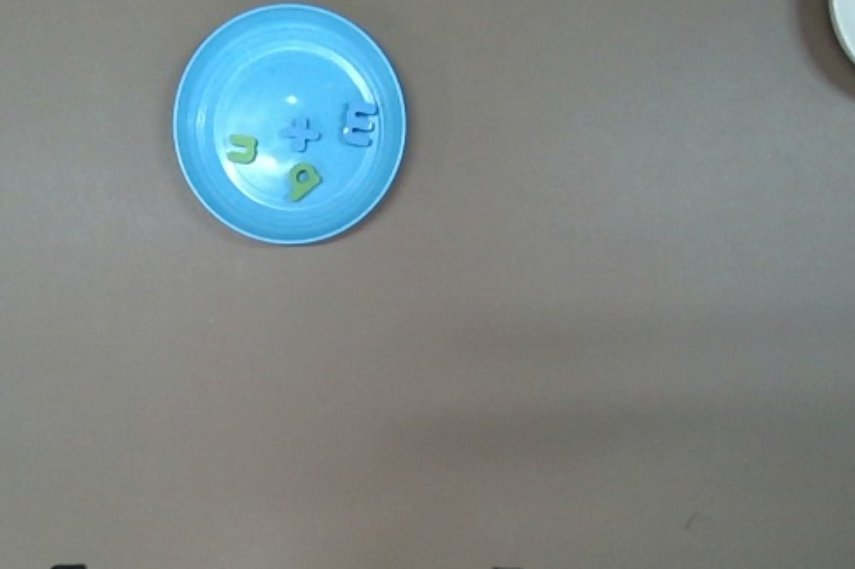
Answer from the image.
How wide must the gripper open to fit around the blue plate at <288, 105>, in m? 0.198 m
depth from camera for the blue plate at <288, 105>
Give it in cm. 59.5 cm
